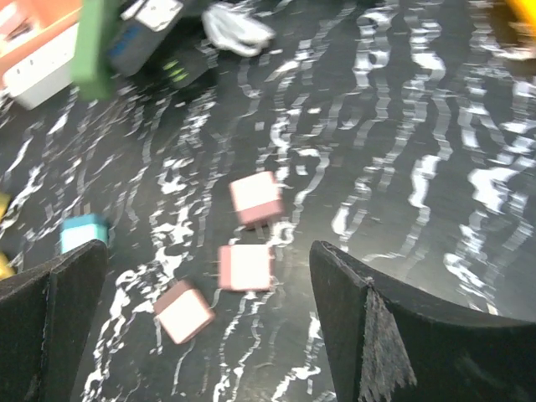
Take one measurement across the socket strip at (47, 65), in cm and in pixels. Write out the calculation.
True span ≈ 6.0 cm
Opposite edges: (36, 49), (63, 88)
Apparent span = √((63 - 36)² + (88 - 49)²) = 47 px
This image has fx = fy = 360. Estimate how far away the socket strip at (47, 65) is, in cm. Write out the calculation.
Distance from the camera = focal length · true span / apparent span = 360 · 6.0 / 47 = 46.0 cm
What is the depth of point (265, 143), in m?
0.387
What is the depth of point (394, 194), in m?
0.337
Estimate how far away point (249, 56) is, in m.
0.423
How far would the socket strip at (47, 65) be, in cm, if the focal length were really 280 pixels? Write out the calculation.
Distance from the camera = focal length · true span / apparent span = 280 · 6.0 / 47 = 35.7 cm
